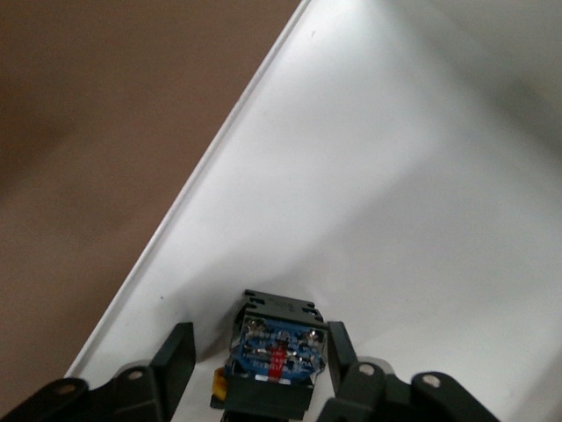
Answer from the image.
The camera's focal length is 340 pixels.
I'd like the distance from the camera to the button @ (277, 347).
130 mm

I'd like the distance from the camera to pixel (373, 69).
146 mm

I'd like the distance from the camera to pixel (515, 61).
147 mm

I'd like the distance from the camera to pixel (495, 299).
168 mm

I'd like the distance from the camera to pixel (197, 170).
136 mm

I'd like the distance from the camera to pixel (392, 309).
162 mm

